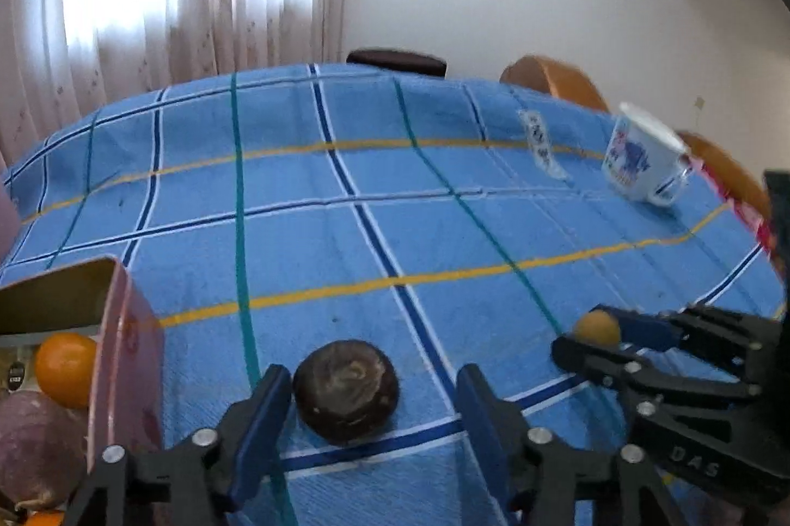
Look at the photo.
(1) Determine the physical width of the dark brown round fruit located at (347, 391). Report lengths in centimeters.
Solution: 4 cm.
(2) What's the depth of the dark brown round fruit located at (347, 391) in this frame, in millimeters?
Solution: 110 mm.
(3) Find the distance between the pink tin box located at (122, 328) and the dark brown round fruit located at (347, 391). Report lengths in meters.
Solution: 0.09 m.
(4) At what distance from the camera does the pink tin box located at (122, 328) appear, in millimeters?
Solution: 98 mm.
